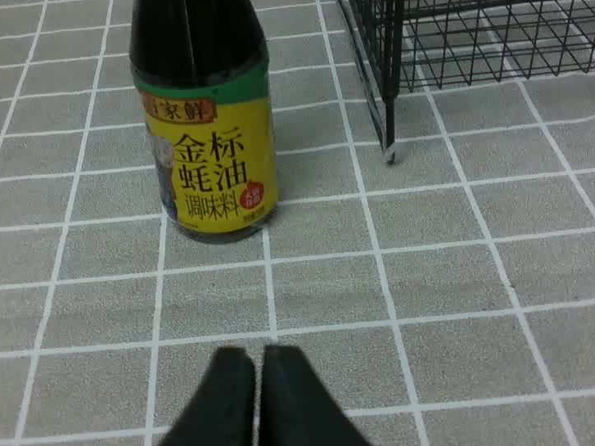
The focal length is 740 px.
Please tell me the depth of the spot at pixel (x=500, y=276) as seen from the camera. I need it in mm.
314
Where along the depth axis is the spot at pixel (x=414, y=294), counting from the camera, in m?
0.309
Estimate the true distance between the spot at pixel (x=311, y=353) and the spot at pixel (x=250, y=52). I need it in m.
0.119
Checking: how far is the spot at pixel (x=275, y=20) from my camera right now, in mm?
490
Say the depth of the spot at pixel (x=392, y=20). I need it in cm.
32.0
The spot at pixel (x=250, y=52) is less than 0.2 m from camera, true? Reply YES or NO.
NO.
